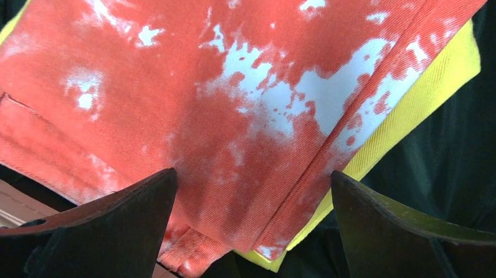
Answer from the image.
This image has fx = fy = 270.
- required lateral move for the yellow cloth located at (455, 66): right
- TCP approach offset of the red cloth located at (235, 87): 0.040 meters
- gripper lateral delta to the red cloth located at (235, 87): 0.010 meters to the left
